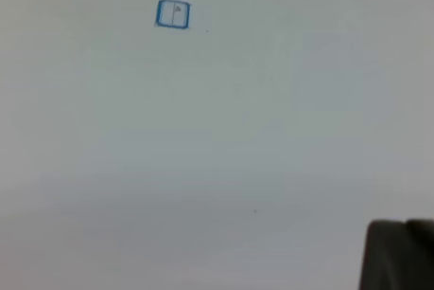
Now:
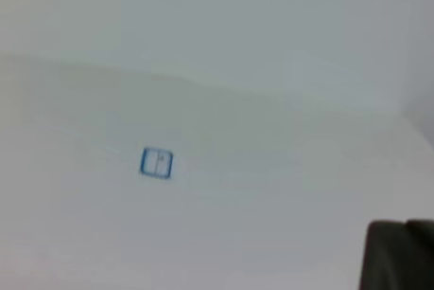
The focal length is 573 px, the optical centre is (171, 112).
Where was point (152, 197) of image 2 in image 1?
[170, 49]
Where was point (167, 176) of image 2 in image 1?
[185, 27]
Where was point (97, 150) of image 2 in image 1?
[110, 4]
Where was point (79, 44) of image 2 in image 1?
out of view
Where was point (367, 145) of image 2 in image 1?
out of view
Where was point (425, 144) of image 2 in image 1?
out of view
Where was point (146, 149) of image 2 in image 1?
[161, 0]
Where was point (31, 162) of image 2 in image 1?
[43, 20]
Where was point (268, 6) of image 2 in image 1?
out of view
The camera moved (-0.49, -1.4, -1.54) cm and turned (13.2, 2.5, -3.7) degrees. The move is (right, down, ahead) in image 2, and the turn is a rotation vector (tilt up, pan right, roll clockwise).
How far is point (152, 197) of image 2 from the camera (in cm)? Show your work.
Match in image 1: (170, 49)
Lens distortion: small
Corrected for the turn = (170, 49) rotated by (-13.2, -2.5, 3.7) degrees = (145, 181)
Shift in y = 181 - 197 = -16 px
Pixels from centre = 181 - 112 = 69 px
Depth = (focal length * move down - pixels from centre * move ahead) / shift = (573 * (-1.4) - 69 * (-1.54)) / (-16) = (-802.2 - (-106.26)) / (-16) = -695.94 / (-16) = 43.5 cm
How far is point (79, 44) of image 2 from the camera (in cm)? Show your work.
Match in image 1: out of view, so can't triangulate
Depth ~ 59.0 cm
